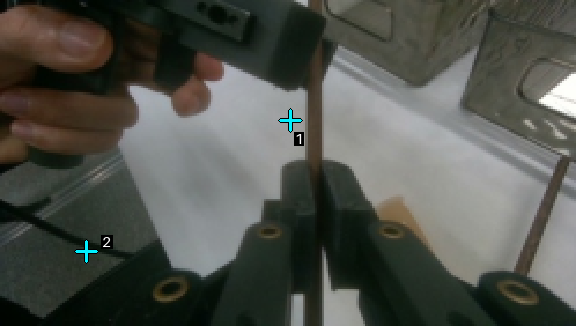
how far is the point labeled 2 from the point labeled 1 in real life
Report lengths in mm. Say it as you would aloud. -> one thousand seventy-nine millimetres
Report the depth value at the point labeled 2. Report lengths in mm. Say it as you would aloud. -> one thousand eleven millimetres
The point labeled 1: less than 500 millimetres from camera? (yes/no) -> yes
